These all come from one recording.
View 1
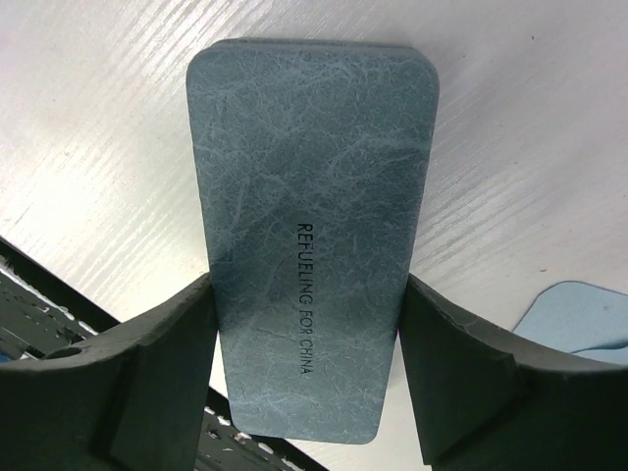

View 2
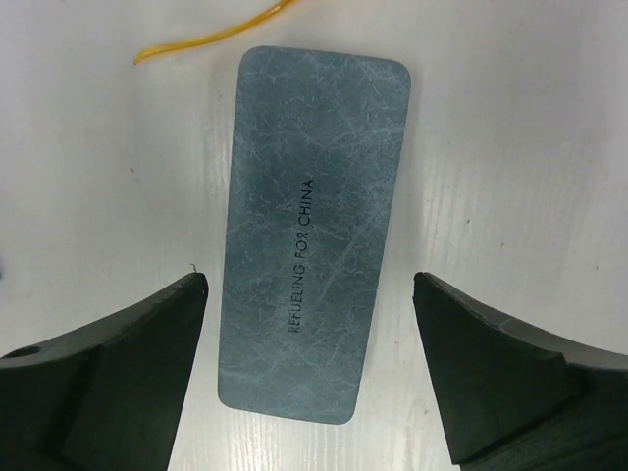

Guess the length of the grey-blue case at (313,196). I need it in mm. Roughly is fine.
157
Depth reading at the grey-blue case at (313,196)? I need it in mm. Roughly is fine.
152
